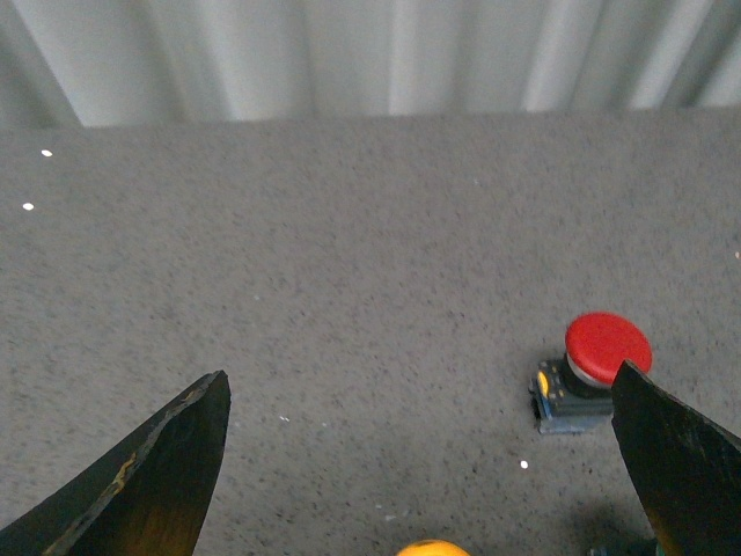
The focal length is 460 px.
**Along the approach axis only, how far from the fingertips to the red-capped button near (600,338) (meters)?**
0.095 m

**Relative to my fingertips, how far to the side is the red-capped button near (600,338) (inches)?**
right: 3.9 in

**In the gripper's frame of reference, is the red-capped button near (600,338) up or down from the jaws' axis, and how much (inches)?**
down: 2.3 in

